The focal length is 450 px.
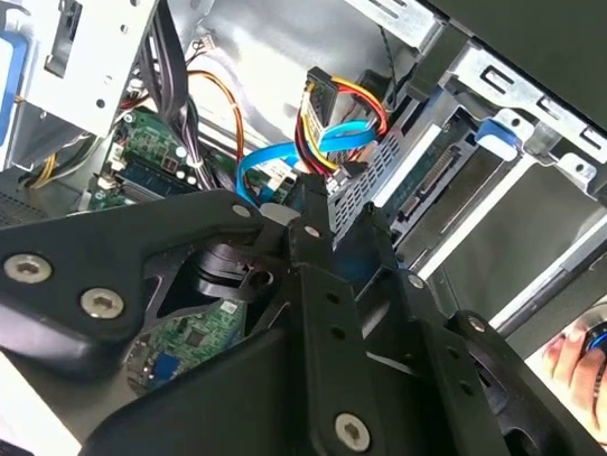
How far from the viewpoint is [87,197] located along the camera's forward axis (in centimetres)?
36.3

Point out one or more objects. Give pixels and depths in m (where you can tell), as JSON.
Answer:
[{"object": "disk", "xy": [496, 132], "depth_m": 0.172}, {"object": "blue wire", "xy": [253, 164]}]

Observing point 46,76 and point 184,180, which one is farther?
point 184,180

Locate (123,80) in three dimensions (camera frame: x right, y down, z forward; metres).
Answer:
(-0.067, -0.055, 0.167)

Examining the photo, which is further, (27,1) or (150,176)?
(150,176)

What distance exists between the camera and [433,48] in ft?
0.493

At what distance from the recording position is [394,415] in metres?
0.078

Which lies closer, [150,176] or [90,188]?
[150,176]

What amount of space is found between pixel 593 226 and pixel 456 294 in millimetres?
114

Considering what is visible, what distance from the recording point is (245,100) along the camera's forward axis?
329 mm

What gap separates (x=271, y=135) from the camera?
0.342m

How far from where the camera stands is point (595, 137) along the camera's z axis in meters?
0.163

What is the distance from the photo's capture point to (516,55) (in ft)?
0.479

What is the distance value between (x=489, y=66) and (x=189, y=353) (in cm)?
38.7

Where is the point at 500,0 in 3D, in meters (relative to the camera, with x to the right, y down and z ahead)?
(0.061, -0.071, 0.138)

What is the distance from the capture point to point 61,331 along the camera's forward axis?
61mm

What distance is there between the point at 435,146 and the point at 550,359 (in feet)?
1.147

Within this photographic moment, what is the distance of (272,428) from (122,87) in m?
0.147
